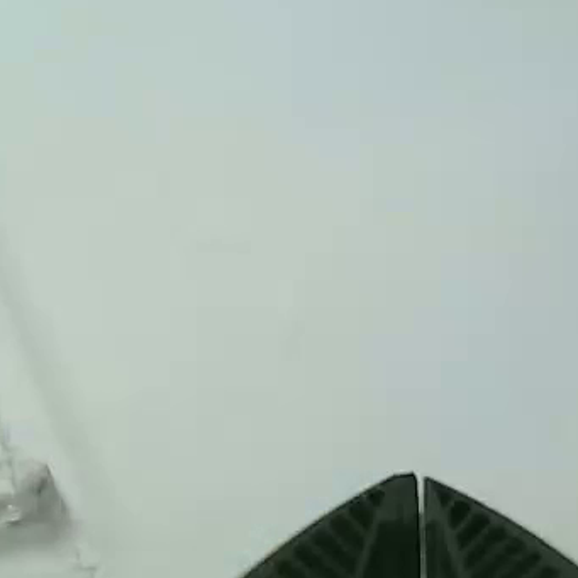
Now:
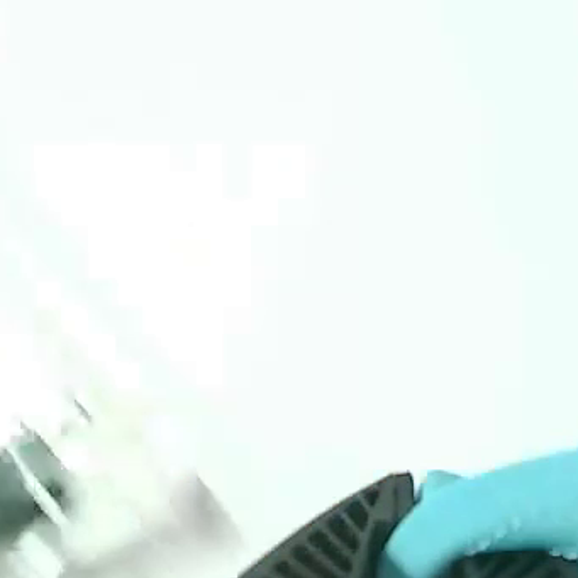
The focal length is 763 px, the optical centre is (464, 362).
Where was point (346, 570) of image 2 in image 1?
on the gripper
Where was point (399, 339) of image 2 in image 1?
[292, 407]
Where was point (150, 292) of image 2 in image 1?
[50, 305]
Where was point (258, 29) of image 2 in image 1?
[233, 93]
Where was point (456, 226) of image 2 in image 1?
[374, 314]
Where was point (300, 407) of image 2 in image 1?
[175, 452]
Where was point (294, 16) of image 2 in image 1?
[270, 91]
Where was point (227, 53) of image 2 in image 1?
[197, 105]
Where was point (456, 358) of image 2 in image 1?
[343, 436]
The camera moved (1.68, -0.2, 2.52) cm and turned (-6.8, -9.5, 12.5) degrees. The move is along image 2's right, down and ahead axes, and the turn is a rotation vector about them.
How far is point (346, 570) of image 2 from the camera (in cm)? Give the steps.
Same point in image 1: it moves with the camera, so can't triangulate
Depth ≈ 10.8 cm
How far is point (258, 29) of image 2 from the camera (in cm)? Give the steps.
Same point in image 1: (233, 93)
Lens distortion: small
Without the rotation = (233, 93) rotated by (6.8, 9.5, -12.5) degrees = (296, 45)
Disparity in x = 296 − 258 = 38 px
Pixels from centre = 296 − 464 = -168 px
Depth = (focal length × move right − pixels from centre × move ahead) / disparity = (763 × 1.68 − (-168) × 2.52) / 38 = (1281.84 − (-423.36)) / 38 = 1705.2 / 38 = 44.9 cm
